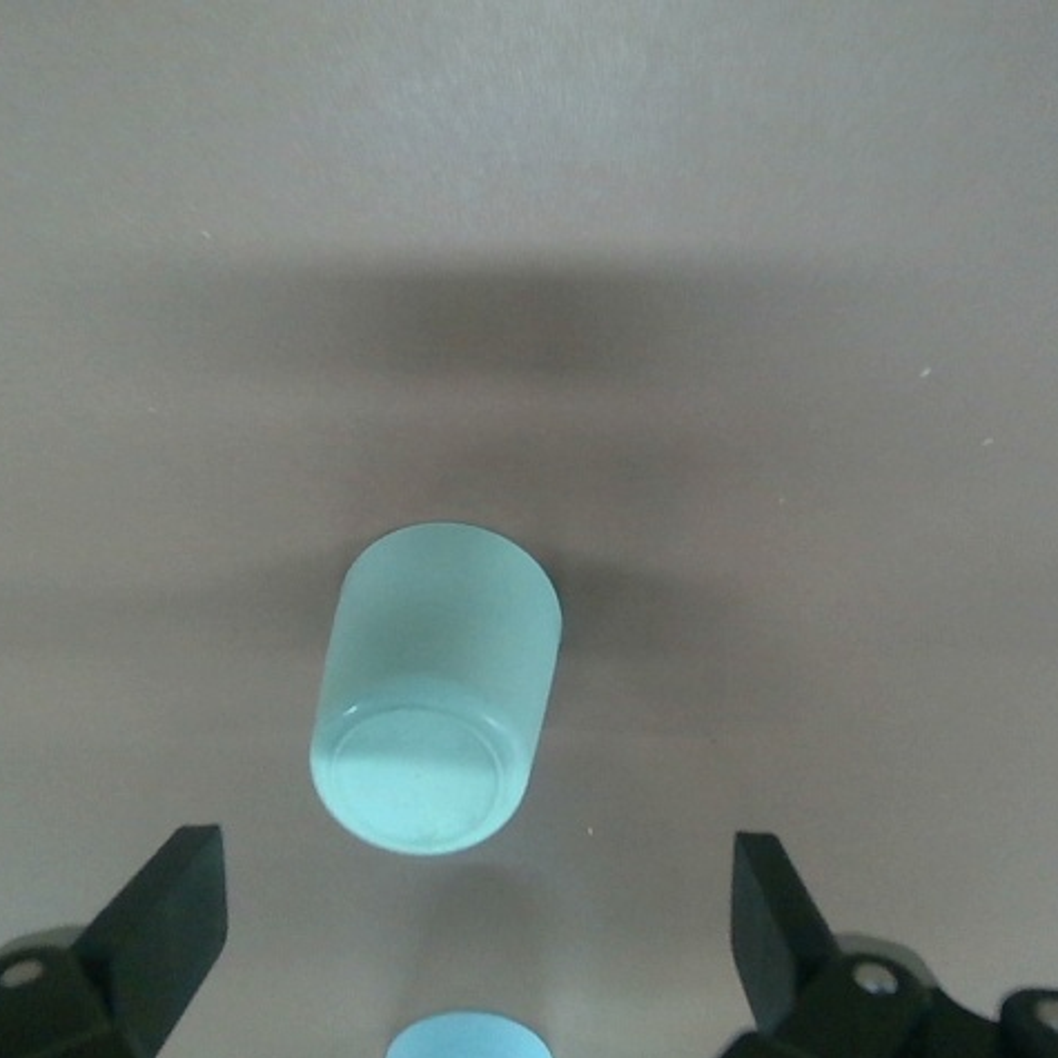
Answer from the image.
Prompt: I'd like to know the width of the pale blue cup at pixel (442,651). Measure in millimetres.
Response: 61

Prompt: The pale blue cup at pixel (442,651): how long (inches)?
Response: 3.9

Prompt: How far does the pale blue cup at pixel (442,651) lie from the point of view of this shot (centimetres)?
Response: 22.1

